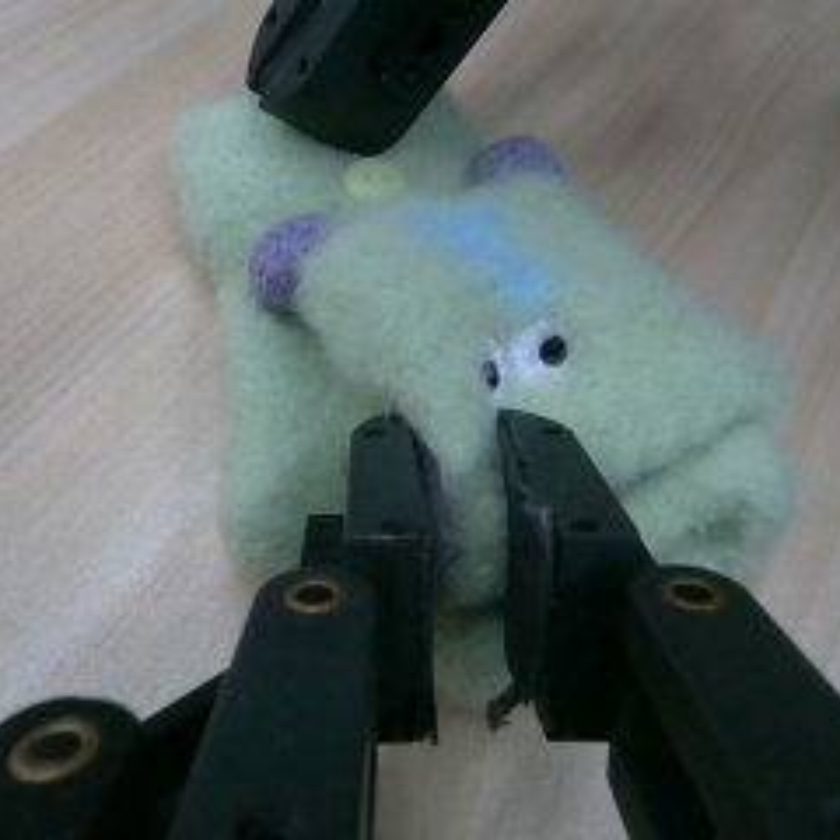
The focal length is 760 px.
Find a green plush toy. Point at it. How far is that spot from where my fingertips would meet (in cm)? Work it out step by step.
Where the fingertips would meet: pixel (460, 470), depth: about 11.4 cm
Green plush toy: pixel (439, 292), depth: about 9.7 cm
Ahead = object depth - fingertip depth = 9.7 - 11.4 = -1.7 cm
Right of the fingertips: about -0.4 cm
Down from the fingertips: about -2.4 cm
Total distance = sqrt(ahead^2 + right^2 + down^2) = sqrt((-1.7)^2 + (-0.4)^2 + (-2.4)^2) = 3.0 cm
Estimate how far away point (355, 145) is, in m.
0.134
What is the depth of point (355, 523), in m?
0.072
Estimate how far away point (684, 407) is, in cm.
10.8
